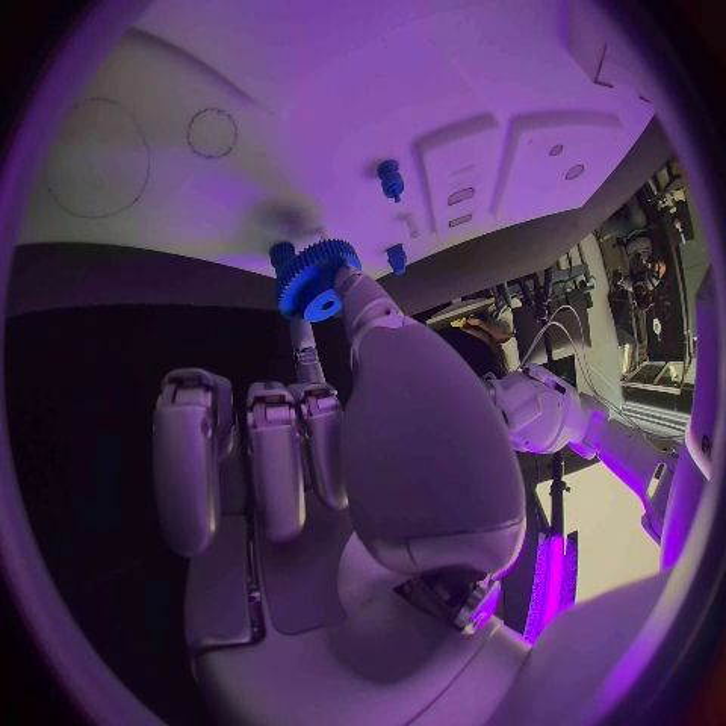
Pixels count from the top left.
How much farther from the viewer is the spot at pixel (200, 285) than the spot at pixel (505, 194)? [inches] Reply in plain English. The spot at pixel (200, 285) sits 1.1 in further back.
How much farther from the viewer is the spot at pixel (510, 194) than the spot at pixel (309, 167)? [inches] Reply in plain English. The spot at pixel (510, 194) sits 1.4 in further back.
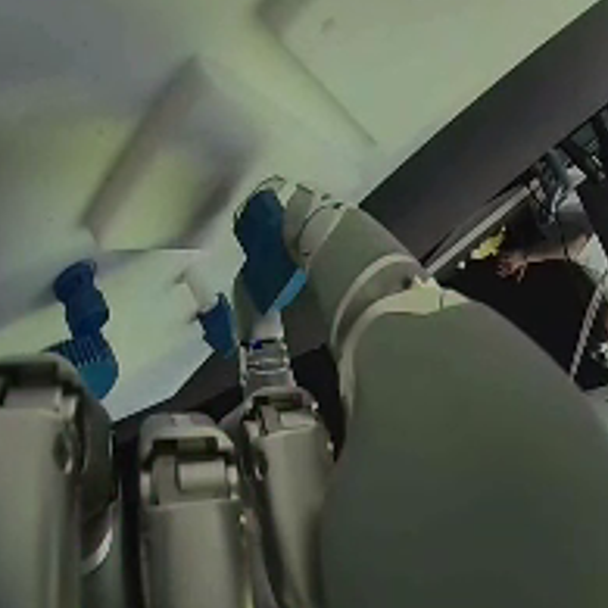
How much farther from the viewer is the spot at pixel (182, 325) than the spot at pixel (23, 304)? [inches] Reply in plain English. The spot at pixel (182, 325) sits 4.3 in further back.
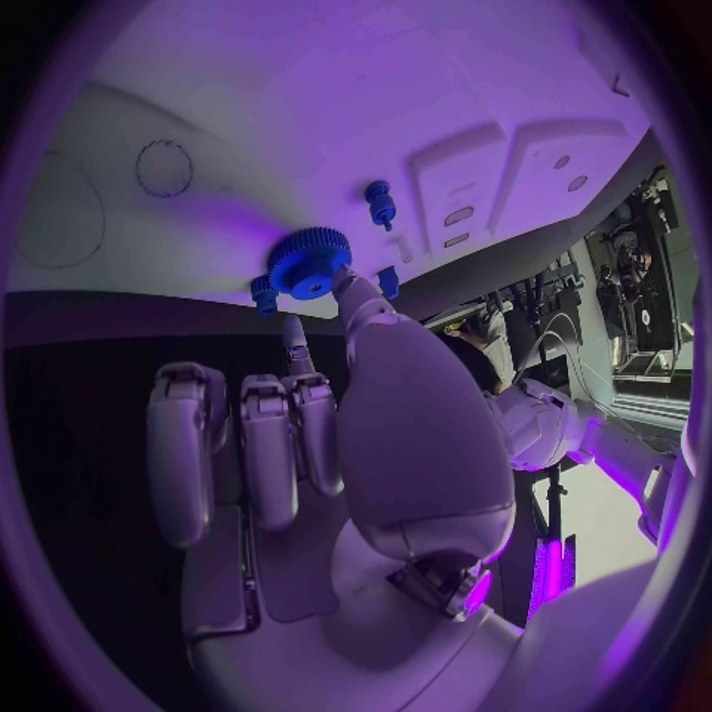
How much farther from the viewer is the spot at pixel (386, 276) than the spot at pixel (284, 266)? [inches] Reply in plain English. The spot at pixel (386, 276) sits 3.0 in further back.
